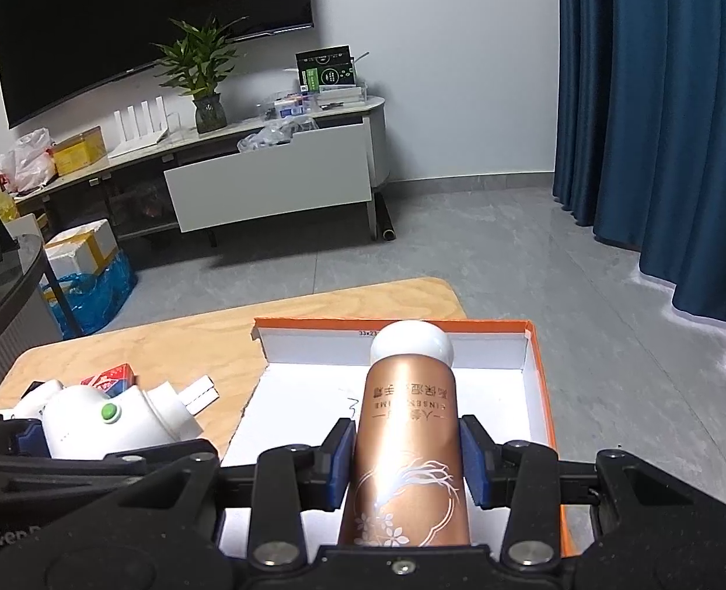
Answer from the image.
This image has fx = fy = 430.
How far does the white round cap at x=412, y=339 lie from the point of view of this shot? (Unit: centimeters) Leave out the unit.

14.6

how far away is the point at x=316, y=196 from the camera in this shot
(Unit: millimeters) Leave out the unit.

1235

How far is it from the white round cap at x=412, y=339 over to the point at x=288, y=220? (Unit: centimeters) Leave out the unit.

156.4

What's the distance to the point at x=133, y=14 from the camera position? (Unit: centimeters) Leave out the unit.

118.6

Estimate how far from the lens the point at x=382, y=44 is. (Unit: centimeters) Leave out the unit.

138.5

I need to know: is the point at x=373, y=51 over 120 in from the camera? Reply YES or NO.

NO.

